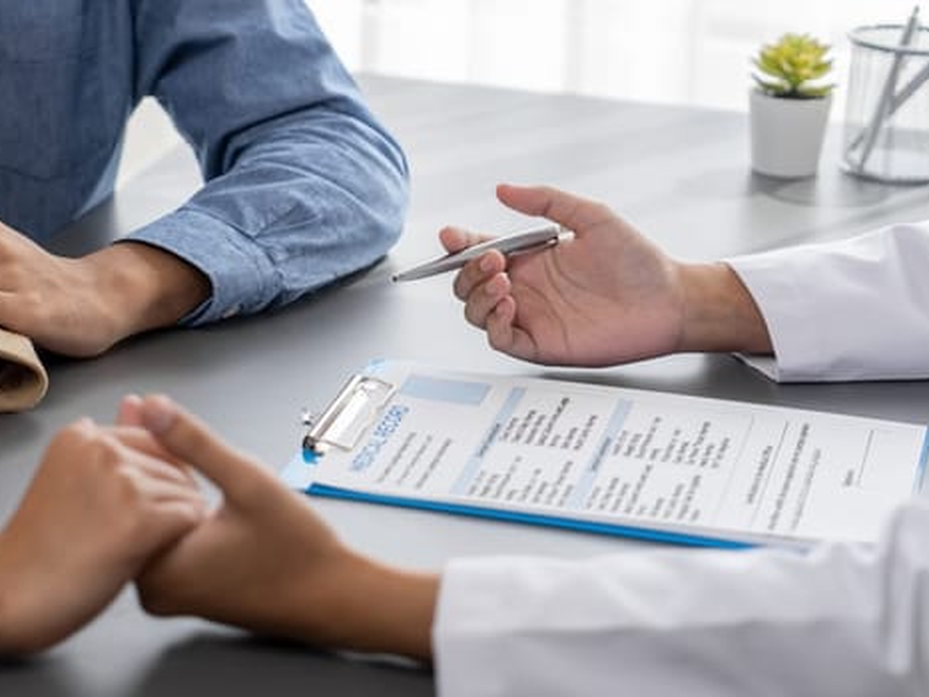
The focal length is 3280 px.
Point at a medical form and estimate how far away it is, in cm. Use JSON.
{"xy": [609, 457], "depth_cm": 158.2}
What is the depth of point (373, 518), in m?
1.53
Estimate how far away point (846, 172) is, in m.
2.08
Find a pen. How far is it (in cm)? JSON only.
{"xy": [483, 247], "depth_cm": 178.5}
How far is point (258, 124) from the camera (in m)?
1.96
